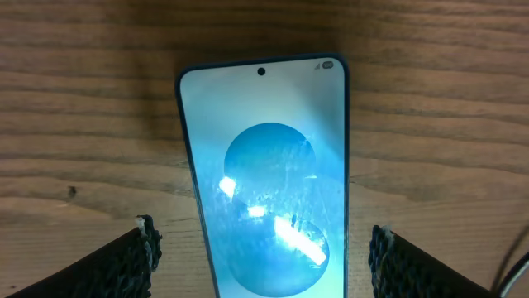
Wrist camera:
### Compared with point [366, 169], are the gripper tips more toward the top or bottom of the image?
Bottom.

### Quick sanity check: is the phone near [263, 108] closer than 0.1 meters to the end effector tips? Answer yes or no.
Yes.

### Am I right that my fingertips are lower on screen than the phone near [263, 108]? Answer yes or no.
Yes.

